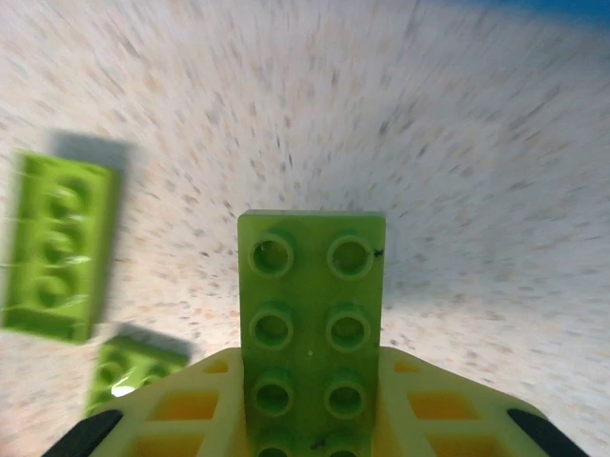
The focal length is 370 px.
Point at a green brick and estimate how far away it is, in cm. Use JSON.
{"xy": [310, 266], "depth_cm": 7.8}
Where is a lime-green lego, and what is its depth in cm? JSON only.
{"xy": [67, 209], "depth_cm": 13.1}
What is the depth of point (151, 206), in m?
0.14
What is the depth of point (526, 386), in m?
0.14
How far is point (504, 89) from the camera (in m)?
0.13
